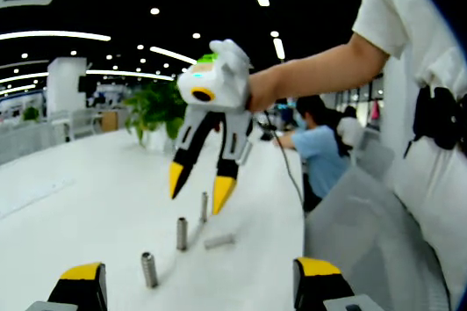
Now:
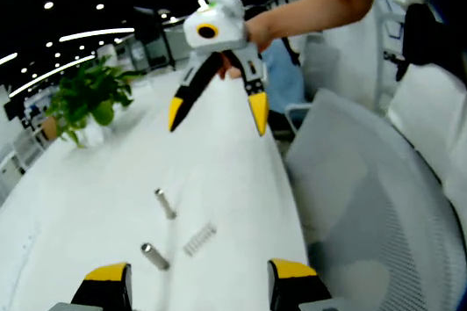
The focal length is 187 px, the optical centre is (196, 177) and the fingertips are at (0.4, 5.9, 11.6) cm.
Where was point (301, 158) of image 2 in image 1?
[320, 221]
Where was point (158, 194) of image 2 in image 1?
[204, 195]
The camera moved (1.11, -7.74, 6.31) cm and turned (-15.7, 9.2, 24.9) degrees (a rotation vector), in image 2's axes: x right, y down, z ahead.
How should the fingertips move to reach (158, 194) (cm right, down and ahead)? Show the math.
Match in image 1: (204, 195)
Lens distortion: small
Corrected for the turn = (204, 195) rotated by (15.7, -9.2, -24.9) degrees = (170, 146)
Parallax in y = 146 - 194 = -48 px
Pixels from centre = 146 - 177 = -31 px
Depth = (focal length * move down - pixels from centre * move ahead) / parallax = (187 * (-7.74) - (-31) * 6.31) / (-48) = (-1447.38 - (-195.61)) / (-48) = -1251.77 / (-48) = 26.1 cm
Right of the camera = (x - centre x) * depth / focal length = (158 - 196) * 26.1 / 187 = -5.3 cm
Down from the camera = (y - centre y) * depth / focal length = (194 - 177) * 26.1 / 187 = 2.4 cm
Offset = (right, down, depth) - fingertips = (-5.3, 2.4, 26.1) - (0.4, 5.9, 11.6) = (-5.7, -3.5, 14.5) cm
Between the fingers? no
